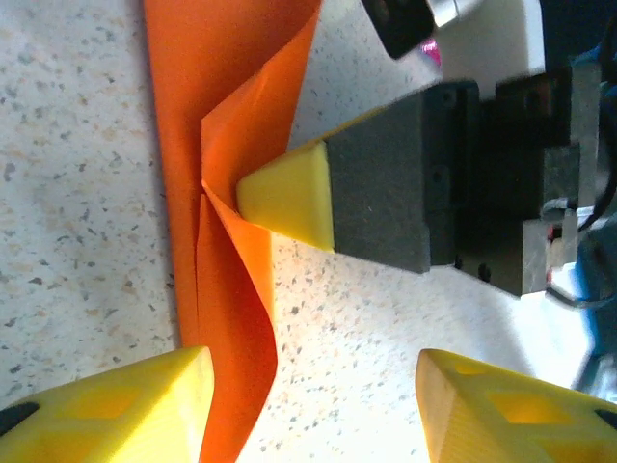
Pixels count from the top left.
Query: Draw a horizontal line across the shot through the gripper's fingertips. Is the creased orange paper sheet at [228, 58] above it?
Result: yes
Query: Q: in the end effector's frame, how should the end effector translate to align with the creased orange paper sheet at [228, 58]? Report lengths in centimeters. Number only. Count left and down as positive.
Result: (+3.5, -6.6)
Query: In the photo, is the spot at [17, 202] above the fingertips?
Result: yes
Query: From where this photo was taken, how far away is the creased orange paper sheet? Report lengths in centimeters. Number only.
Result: 14.9
